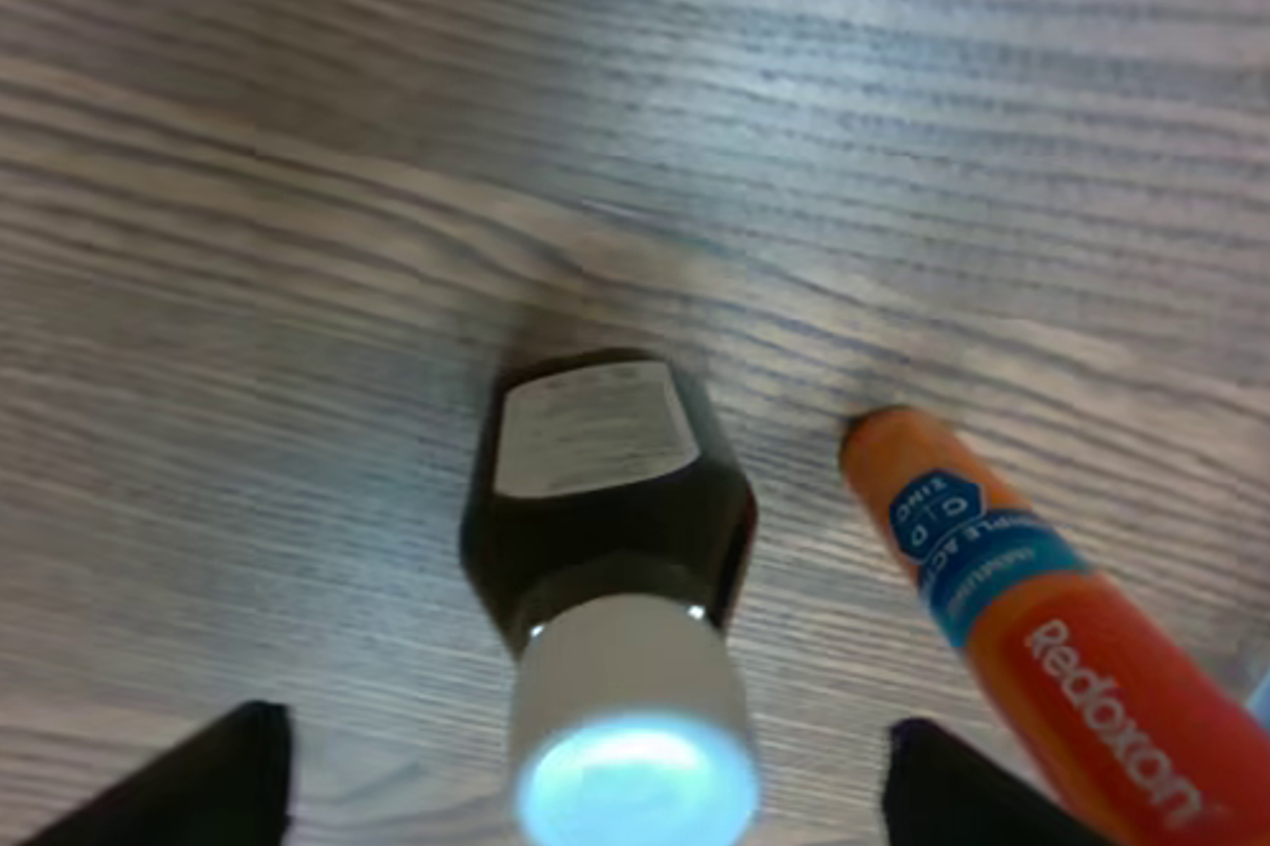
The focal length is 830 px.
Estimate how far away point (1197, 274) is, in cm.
18.2
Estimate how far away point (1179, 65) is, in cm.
16.4
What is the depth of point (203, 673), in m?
0.22
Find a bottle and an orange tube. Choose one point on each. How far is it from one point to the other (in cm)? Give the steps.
Bottle: pixel (614, 515), depth ≈ 12.3 cm
Orange tube: pixel (1163, 768), depth ≈ 10.5 cm
Gap across the image ≈ 7.6 cm
Depth gap = 12.3 − 10.5 = 1.8 cm
Straight-line distance = √(gap across the image² + depth gap²) = √(7.6² + 1.8²) = 7.8 cm
